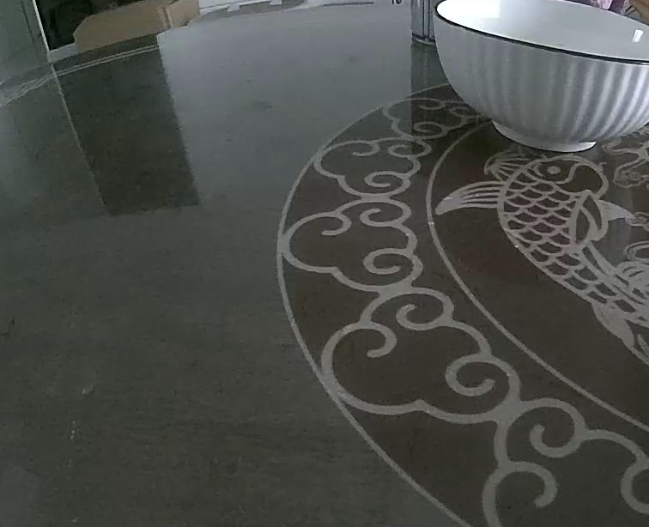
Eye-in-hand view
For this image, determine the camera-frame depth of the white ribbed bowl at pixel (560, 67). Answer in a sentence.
The range from the camera to the white ribbed bowl at pixel (560, 67) is 17 centimeters.
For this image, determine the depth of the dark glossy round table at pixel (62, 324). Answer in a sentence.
The range from the camera to the dark glossy round table at pixel (62, 324) is 18 centimeters.
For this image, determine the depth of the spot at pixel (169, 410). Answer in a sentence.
The range from the camera to the spot at pixel (169, 410) is 14 centimeters.
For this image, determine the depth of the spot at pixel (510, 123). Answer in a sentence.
The range from the camera to the spot at pixel (510, 123) is 21 centimeters.
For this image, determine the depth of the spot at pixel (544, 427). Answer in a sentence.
The range from the camera to the spot at pixel (544, 427) is 12 centimeters.
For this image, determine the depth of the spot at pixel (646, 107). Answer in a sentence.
The range from the camera to the spot at pixel (646, 107) is 18 centimeters.
